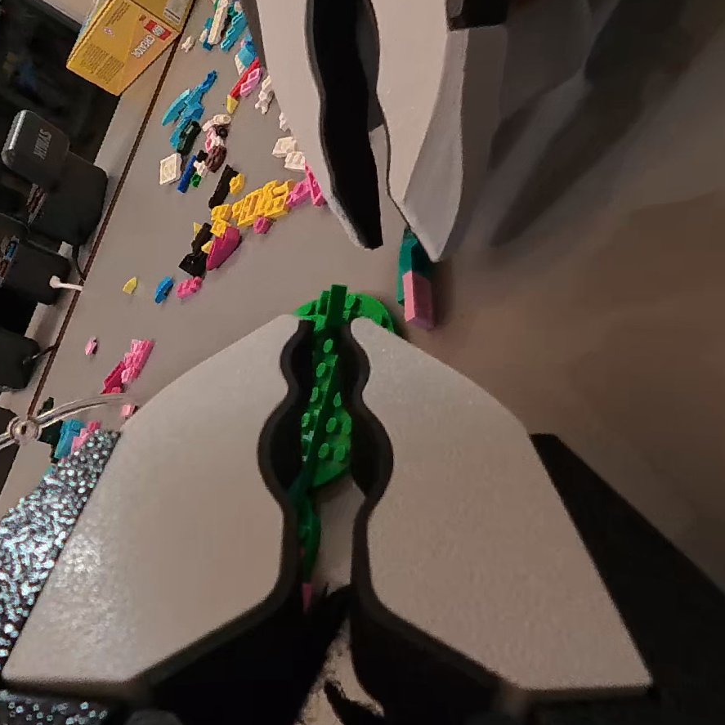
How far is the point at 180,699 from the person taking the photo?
0.06 m

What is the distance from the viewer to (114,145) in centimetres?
64.4

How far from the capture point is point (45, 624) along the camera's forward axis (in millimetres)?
66

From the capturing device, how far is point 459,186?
156mm

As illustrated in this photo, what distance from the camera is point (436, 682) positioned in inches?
2.67

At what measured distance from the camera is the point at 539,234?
0.541 feet

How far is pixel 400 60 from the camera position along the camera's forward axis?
146mm

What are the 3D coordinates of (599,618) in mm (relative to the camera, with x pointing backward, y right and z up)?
(-71, 25, -27)

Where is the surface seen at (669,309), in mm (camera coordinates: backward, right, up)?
(-132, 59, 10)

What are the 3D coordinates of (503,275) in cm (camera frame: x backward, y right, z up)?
(-16.9, 3.5, 2.2)

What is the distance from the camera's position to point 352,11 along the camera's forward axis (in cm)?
17.0

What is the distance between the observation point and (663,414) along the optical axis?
12.5 cm
